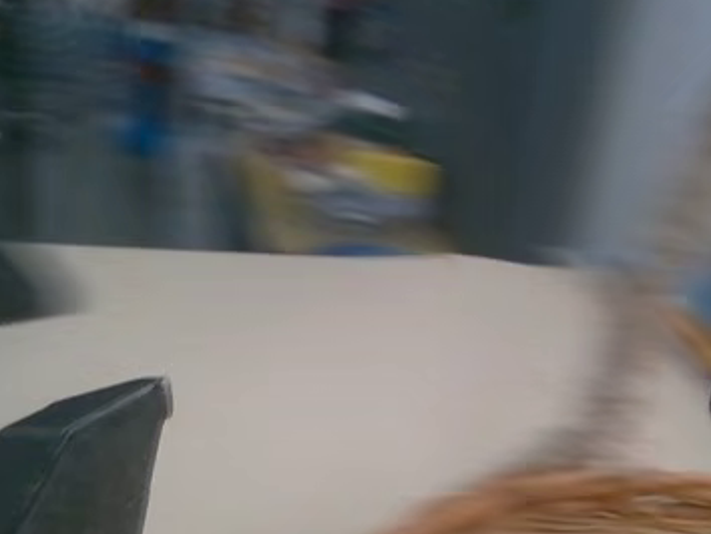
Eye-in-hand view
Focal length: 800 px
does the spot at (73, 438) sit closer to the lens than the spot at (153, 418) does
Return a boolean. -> true
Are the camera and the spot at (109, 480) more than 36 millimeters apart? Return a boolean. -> true
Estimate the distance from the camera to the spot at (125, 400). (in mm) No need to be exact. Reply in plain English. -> From the viewpoint of this photo, the spot at (125, 400) is 87 millimeters away.
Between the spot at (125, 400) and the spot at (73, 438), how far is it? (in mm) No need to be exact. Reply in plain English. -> As the crow flies, the spot at (73, 438) to the spot at (125, 400) is 14 millimeters.
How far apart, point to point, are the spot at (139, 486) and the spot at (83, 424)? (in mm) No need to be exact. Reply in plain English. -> The direct distance between the spot at (139, 486) and the spot at (83, 424) works out to 19 millimeters.
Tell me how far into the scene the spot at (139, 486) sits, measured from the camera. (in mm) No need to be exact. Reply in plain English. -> In this image, the depth of the spot at (139, 486) is roughly 92 millimeters.
